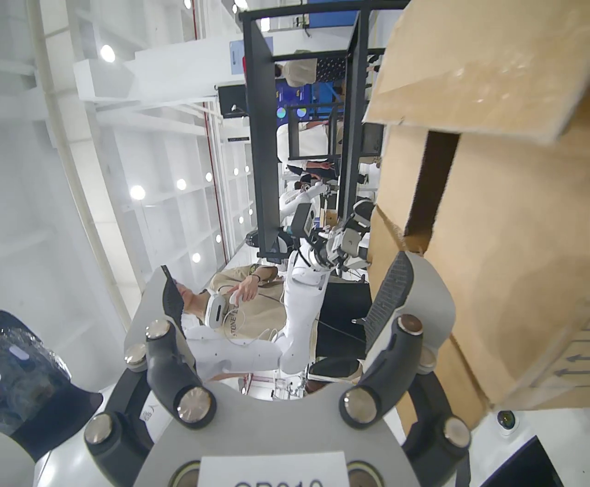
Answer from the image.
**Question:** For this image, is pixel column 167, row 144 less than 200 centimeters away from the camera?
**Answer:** no

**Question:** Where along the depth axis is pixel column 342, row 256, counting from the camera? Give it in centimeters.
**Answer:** 43.6 centimeters

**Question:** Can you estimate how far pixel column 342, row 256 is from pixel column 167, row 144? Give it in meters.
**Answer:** 5.021 meters

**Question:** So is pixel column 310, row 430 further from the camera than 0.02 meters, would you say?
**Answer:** yes

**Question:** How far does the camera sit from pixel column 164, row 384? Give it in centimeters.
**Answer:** 6.2 centimeters

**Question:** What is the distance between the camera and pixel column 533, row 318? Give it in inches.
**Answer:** 3.2 inches

